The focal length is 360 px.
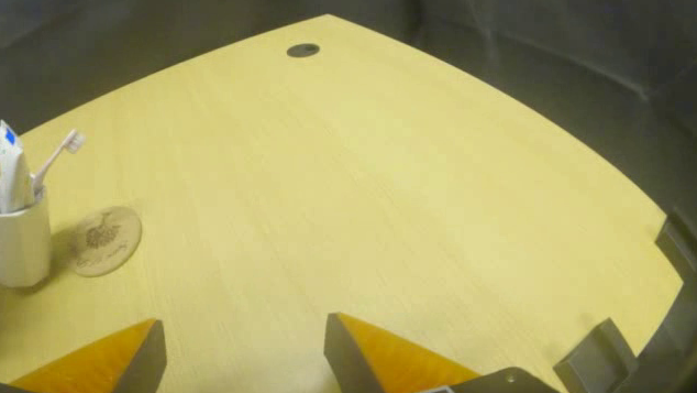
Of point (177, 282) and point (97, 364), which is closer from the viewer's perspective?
point (97, 364)

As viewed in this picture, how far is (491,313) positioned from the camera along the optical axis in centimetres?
21.6

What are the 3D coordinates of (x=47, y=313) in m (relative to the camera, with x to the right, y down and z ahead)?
(-0.230, 0.111, 0.200)

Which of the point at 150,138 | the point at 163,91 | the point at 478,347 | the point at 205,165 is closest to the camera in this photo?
the point at 478,347

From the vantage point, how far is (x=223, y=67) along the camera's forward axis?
0.507 m

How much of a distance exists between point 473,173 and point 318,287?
176 millimetres

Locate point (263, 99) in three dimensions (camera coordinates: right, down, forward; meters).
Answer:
(-0.098, -0.135, 0.419)

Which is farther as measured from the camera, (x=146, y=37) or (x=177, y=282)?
(x=146, y=37)

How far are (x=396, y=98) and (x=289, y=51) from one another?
233 millimetres

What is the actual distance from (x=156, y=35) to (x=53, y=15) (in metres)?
0.195

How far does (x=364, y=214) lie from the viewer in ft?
0.926

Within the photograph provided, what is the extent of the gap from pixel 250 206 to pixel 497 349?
0.227 meters

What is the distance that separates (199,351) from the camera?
0.196 m

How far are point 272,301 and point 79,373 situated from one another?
0.152 m

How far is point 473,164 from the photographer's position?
318mm

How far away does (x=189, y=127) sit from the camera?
385 millimetres

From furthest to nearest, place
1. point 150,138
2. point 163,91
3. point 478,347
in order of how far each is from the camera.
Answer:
point 163,91 → point 150,138 → point 478,347

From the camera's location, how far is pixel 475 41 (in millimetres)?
559

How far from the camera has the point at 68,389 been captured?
0.225ft

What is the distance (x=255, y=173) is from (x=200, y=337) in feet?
0.575

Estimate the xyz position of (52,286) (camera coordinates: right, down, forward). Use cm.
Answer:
(-24.1, 9.1, 21.9)

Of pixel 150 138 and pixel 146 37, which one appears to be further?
pixel 146 37

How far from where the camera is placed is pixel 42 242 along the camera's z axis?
0.204 m
